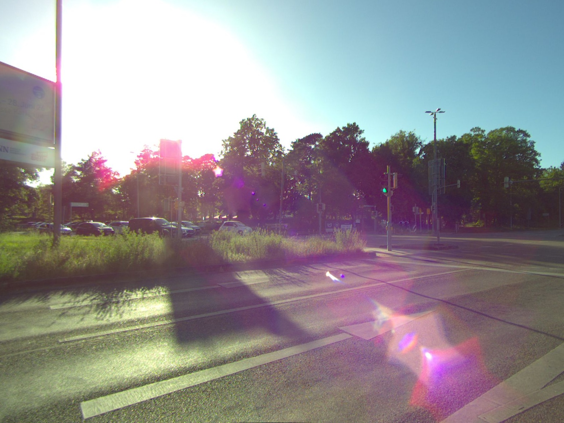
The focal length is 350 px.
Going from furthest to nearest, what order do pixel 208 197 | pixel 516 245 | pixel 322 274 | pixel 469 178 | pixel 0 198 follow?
pixel 208 197, pixel 469 178, pixel 0 198, pixel 516 245, pixel 322 274

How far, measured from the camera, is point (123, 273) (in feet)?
24.8

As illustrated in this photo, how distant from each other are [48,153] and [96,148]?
67747mm

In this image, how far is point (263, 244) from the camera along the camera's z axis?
10.9 meters

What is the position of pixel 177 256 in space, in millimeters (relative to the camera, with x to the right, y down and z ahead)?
(-2693, 1108, 8885)

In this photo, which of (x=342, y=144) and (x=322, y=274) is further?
(x=342, y=144)

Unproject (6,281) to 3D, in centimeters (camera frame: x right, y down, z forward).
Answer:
(-518, 126, 643)

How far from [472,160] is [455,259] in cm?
6421

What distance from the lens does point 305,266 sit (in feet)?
31.3

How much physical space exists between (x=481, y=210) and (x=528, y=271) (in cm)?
6460

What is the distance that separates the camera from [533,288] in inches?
273

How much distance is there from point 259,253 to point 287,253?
3.64 feet

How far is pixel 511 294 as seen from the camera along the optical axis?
257 inches

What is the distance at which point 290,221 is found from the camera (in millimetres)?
67892

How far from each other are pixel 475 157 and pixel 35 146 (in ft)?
241

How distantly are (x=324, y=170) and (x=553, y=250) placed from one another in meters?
41.7

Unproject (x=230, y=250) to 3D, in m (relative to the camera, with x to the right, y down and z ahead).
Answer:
(-1.56, 1.14, 10.41)

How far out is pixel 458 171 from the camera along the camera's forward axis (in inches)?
2469

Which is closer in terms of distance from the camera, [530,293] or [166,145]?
[530,293]

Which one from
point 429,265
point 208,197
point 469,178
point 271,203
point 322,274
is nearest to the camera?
point 322,274

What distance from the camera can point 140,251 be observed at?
8467 mm

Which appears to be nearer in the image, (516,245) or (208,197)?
(516,245)

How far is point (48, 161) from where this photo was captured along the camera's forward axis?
28.5 ft
